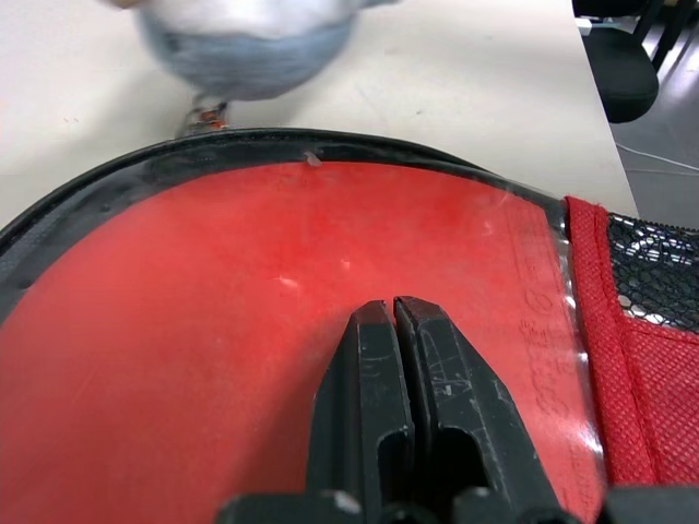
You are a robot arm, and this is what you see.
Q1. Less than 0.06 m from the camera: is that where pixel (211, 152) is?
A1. no

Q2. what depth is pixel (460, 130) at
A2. 19.3 cm

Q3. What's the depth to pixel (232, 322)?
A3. 10.8 cm

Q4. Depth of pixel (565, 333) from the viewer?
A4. 11.0 cm

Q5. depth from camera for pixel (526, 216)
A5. 13.2 cm

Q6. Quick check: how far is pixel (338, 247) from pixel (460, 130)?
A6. 10.3 cm

